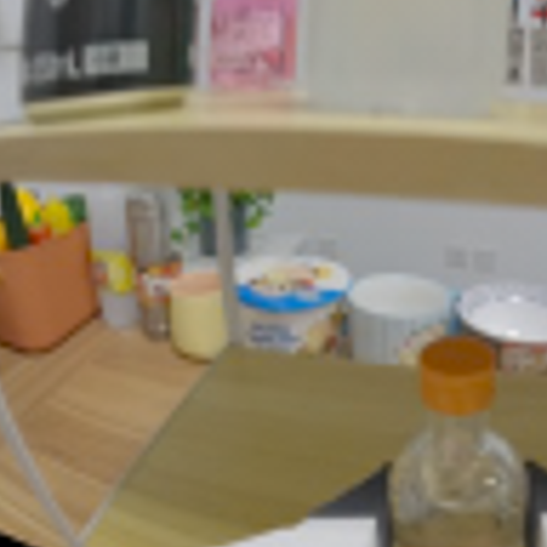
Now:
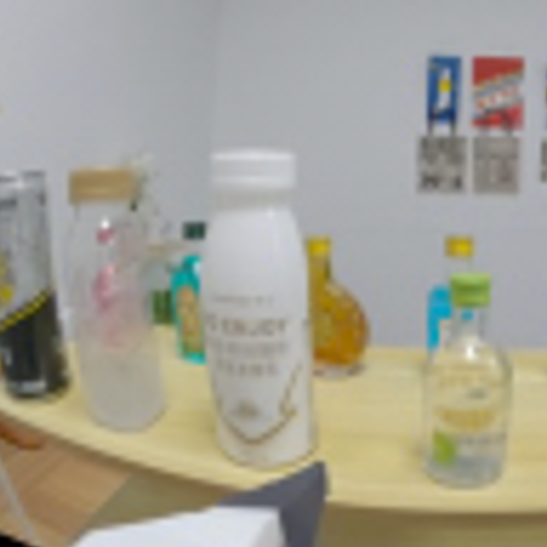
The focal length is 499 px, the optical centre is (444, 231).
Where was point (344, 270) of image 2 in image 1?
hidden
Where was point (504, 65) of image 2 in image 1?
out of view
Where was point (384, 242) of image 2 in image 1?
hidden
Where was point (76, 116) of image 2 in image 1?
out of view
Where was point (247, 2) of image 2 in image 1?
out of view
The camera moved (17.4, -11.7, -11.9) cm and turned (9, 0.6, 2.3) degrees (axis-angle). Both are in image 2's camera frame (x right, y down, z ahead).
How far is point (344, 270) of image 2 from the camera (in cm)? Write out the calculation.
Match in image 1: hidden, so can't triangulate
Depth ≈ 205.5 cm
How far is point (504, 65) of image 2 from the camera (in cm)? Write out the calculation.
Match in image 1: out of view, so can't triangulate
Depth ≈ 193.6 cm
